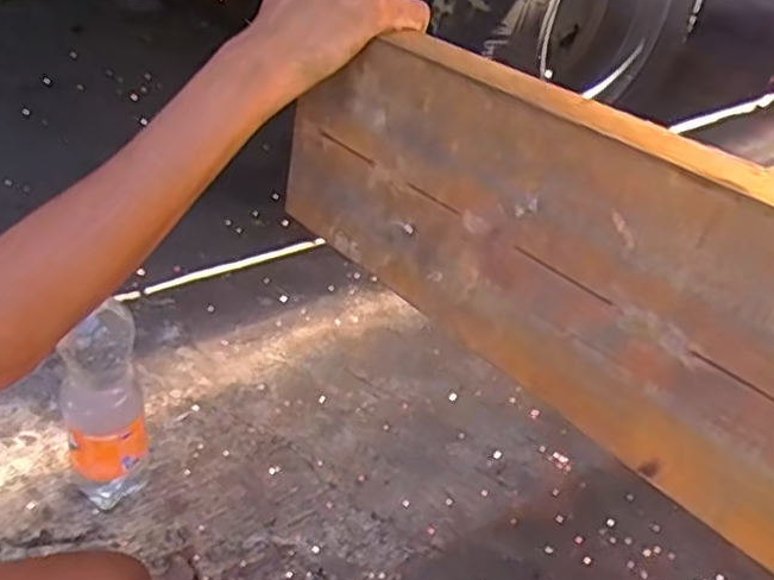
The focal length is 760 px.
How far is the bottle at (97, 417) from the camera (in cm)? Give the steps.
Endpoints: (91, 313), (113, 506)
True span ≈ 24.9 cm
Apparent span = √((113 - 91)² + (506 - 313)²) = 194 px
Distance = focal length × true span / apparent span = 760 × 24.9 / 194 = 97.5 cm
